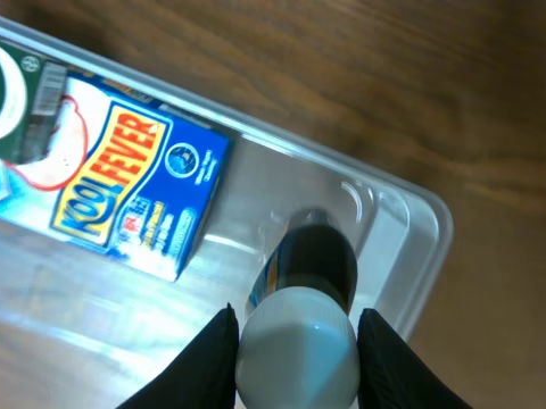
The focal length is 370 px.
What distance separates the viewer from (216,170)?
9.23 inches

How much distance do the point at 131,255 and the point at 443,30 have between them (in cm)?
25.9

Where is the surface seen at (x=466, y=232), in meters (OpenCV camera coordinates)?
(0.147, 0.021, 0.268)

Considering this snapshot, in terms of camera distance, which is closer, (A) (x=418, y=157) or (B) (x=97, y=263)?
(A) (x=418, y=157)

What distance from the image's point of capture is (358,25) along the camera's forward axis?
24.6 centimetres

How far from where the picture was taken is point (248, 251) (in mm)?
277

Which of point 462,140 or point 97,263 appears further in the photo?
point 97,263

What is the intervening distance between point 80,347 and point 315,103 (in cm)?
25.7

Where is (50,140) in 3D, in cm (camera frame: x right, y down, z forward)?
(-13.6, -4.0, 23.6)

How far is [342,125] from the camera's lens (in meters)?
0.258

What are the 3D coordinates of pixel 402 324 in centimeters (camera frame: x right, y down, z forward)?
(10.2, 9.4, 28.3)

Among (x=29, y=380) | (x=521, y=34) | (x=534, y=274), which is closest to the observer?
(x=521, y=34)

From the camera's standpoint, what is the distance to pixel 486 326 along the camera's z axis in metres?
0.281

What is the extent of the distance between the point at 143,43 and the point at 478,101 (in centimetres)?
23.5

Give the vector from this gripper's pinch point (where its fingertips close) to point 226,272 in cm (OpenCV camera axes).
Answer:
(-4.0, 1.6, 18.6)

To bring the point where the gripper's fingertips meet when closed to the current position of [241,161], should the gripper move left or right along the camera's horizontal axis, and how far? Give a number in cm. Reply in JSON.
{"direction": "left", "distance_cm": 2.8}

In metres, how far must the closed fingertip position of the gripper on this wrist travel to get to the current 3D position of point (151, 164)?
0.173

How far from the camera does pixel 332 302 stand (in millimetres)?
89

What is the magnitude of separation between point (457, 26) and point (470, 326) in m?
0.225

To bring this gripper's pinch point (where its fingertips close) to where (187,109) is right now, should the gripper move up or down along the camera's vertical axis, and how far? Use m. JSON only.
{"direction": "up", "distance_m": 0.095}

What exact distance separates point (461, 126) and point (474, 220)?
0.071 meters

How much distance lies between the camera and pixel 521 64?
0.246 metres

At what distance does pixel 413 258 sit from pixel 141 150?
0.206m

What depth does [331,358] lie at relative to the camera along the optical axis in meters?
0.079

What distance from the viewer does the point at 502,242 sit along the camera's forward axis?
26.9 cm

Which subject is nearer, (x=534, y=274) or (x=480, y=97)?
(x=480, y=97)

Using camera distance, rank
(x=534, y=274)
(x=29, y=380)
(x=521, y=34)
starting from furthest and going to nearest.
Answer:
(x=29, y=380)
(x=534, y=274)
(x=521, y=34)
